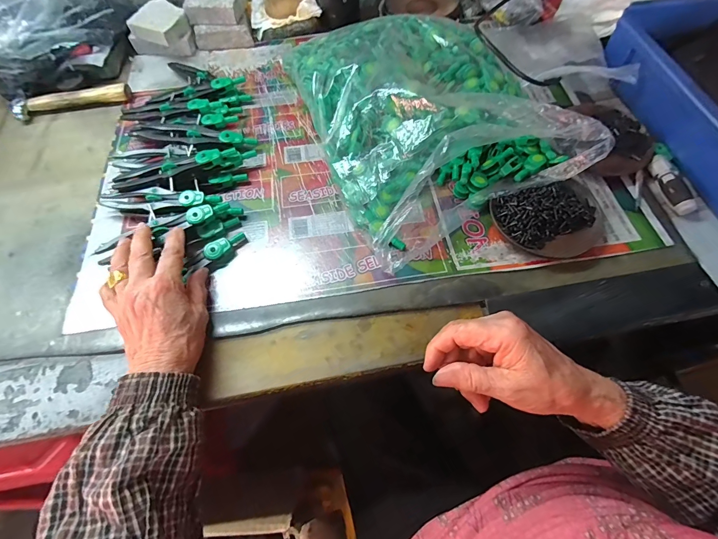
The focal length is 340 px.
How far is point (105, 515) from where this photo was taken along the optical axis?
0.730 feet

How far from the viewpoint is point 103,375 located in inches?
12.77

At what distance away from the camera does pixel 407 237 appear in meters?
0.379

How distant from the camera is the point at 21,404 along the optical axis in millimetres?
315

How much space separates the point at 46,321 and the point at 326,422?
0.342 meters

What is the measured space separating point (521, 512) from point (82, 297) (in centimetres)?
48.4

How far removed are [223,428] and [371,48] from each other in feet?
2.785

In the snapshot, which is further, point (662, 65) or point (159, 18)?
point (159, 18)

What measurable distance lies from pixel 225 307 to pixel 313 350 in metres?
0.101

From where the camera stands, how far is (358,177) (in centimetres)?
37.4

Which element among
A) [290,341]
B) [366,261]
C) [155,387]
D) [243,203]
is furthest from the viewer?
[243,203]

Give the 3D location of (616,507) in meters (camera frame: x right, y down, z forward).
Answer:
(0.219, 0.201, 0.290)

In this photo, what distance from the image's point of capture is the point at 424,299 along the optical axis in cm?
33.8

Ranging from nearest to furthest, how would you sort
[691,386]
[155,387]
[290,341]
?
[155,387], [290,341], [691,386]

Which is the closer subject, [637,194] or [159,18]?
[637,194]

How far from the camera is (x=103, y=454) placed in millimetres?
235

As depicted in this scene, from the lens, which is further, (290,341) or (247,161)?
(247,161)

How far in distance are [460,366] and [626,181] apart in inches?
13.21

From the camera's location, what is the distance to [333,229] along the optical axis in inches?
15.42

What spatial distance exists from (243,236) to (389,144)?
18.8 cm

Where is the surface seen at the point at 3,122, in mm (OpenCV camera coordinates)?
(-506, -210, 496)

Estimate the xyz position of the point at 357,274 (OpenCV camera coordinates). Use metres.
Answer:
(-0.001, 0.005, 0.361)

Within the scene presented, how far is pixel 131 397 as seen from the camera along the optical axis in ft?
0.852
